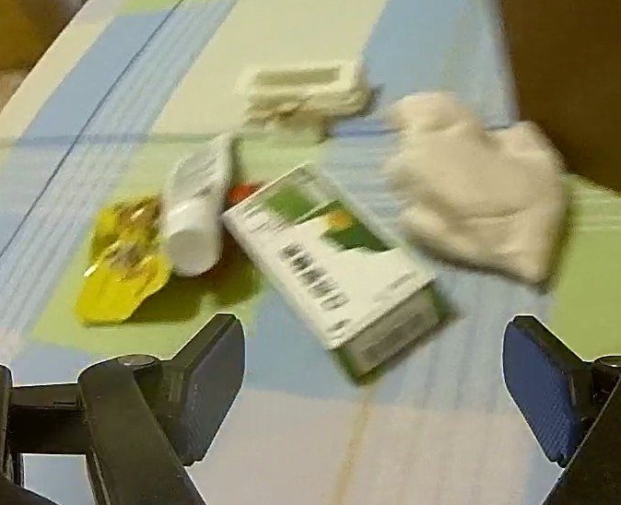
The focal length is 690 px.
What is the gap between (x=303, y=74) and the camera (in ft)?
1.385

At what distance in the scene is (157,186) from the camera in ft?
1.450

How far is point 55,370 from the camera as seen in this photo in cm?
36.6

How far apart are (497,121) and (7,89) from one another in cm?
115.1

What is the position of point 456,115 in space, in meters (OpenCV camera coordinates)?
(0.067, -0.062, 0.307)

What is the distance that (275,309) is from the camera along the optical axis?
34.6 cm

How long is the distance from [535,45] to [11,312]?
0.342m

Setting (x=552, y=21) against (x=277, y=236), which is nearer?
(x=552, y=21)

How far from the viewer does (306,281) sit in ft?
1.017

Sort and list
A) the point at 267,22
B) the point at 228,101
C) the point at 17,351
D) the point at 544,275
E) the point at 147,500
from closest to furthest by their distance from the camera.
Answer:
the point at 147,500
the point at 544,275
the point at 17,351
the point at 228,101
the point at 267,22

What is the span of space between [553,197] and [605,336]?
7.0cm

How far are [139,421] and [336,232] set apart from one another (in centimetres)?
24.5

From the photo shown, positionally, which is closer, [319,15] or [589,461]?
[589,461]

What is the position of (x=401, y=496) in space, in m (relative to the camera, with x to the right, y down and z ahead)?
(0.034, 0.098, 0.262)

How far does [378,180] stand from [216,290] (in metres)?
0.108

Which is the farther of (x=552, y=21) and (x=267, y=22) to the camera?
(x=267, y=22)

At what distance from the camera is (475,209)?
0.294 m

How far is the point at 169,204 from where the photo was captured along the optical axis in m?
0.377

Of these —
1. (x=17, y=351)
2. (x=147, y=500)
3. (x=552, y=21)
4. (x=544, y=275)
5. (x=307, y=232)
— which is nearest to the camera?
(x=147, y=500)

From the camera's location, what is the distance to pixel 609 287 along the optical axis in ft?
0.941

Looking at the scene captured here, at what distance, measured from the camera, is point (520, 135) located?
1.044ft

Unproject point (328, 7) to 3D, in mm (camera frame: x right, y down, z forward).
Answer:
(12, -189, 512)

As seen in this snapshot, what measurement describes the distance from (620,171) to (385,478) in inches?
6.95
